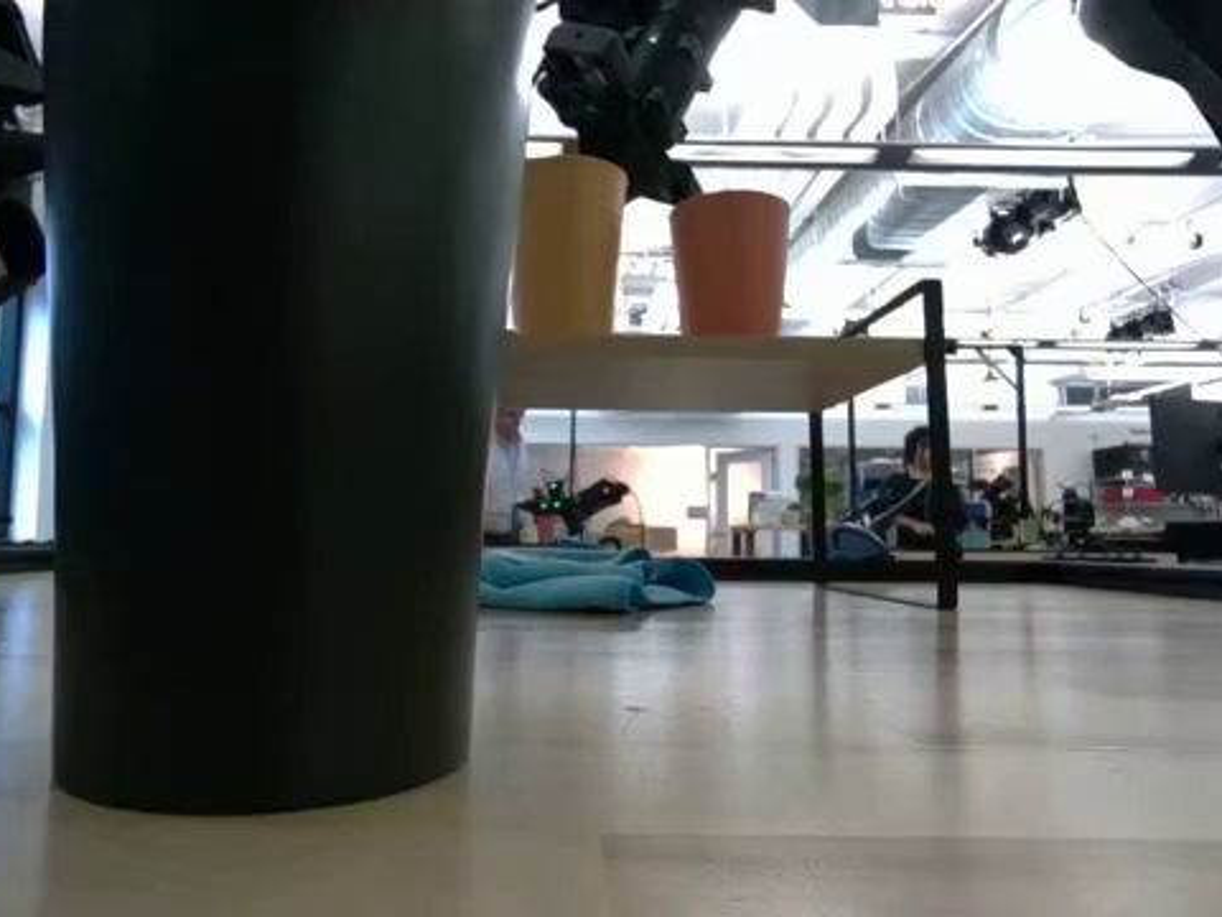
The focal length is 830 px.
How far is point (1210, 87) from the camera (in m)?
0.445
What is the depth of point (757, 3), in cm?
59.1
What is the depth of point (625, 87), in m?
0.527
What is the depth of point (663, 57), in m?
0.570
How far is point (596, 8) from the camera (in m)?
0.622
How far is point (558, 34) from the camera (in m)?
0.526
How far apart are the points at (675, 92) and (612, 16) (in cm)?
9.5
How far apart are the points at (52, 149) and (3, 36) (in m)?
0.107
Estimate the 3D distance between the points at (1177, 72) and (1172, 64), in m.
0.006
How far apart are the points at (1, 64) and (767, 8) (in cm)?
48.9
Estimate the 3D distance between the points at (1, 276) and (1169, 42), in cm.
61.8
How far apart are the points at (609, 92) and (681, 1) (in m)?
0.086
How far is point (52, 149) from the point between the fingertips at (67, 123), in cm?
1.3
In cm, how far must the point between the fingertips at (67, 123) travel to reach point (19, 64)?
2.6
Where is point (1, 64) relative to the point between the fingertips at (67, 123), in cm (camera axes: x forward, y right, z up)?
-0.9, -2.0, 1.9
